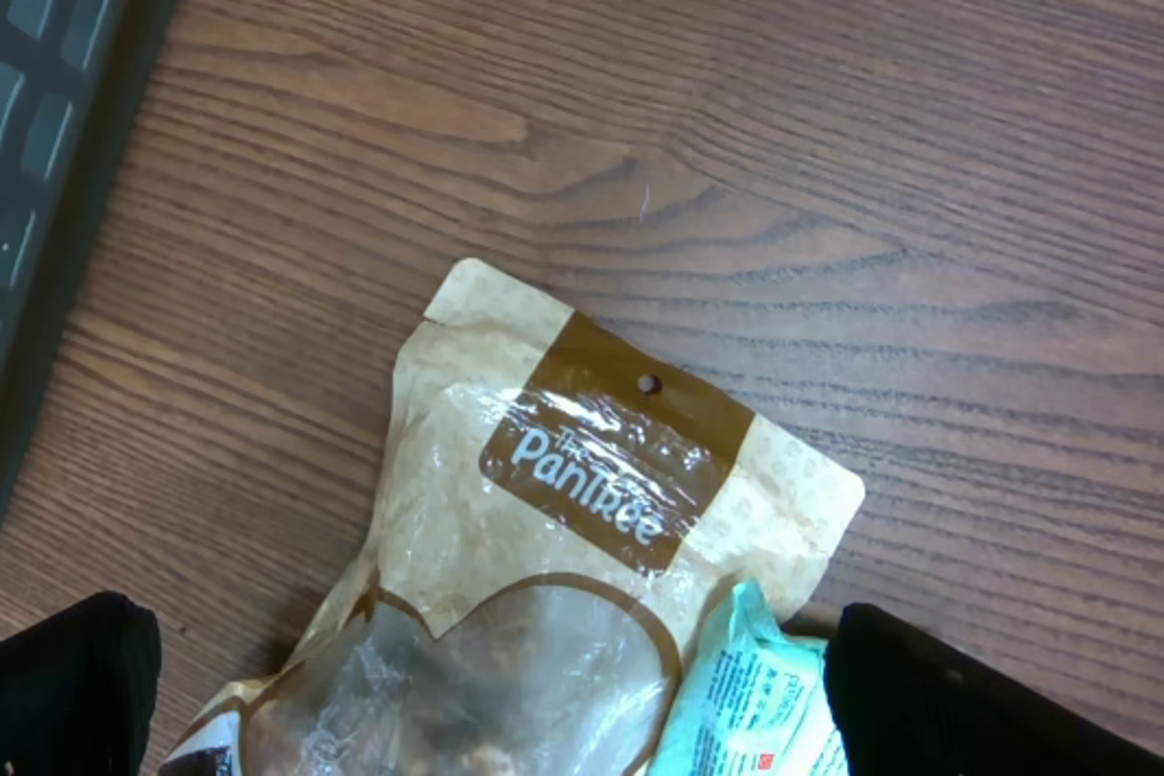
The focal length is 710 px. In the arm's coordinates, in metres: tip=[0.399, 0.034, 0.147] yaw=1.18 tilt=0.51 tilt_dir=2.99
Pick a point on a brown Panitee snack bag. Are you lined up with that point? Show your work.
Brown Panitee snack bag: at (597, 492)
Where the gripper would land: (534, 509)
Error right in the picture ≈ 0.019 m
Error up in the picture ≈ 0.006 m
Picture right, in the arm's axes = (cos(yaw), sin(yaw)) = (cos(1.18), sin(1.18)) = (0.381, 0.925)
Picture up, in the arm's axes = (-sin(yaw), cos(yaw)) = (-0.925, 0.381)
Move = error right × picture right + error up × picture up = 0.019 × (0.381, 0.925) + 0.006 × (-0.925, 0.381) = (0.002, 0.020) m
New position = tip + move = (0.399, 0.034) + (0.002, 0.020) = (0.401, 0.054) m
Length of the move = √(0.002² + 0.020²) = 0.02010 m
Lined up (within 0.02 m)? 0.02010 ≥ 0.02, so no
